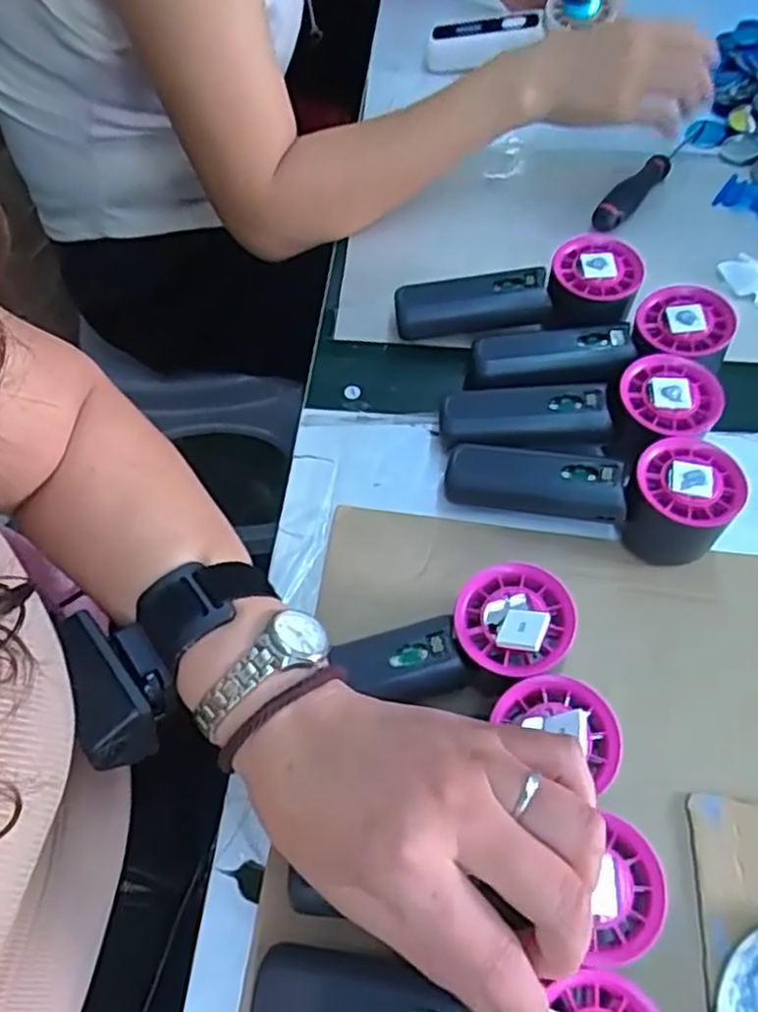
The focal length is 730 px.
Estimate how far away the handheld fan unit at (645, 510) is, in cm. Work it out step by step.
Opposite edges: (444, 493), (749, 493)
Actual size across the view ~ 17.6 cm
Apparent size = 749 - 444 = 305 px
Distance from the camera = focal length * actual size / apparent size = 730 * 17.6 / 305 = 42.1 cm
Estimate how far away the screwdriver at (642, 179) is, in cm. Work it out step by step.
Opposite edges: (700, 122), (597, 232)
Actual size across the view ~ 11.8 cm
Apparent size = sqrt((700 - 597)**2 + (232 - 122)**2) = 151 px
Distance from the camera = focal length * actual size / apparent size = 730 * 11.8 / 151 = 57.0 cm
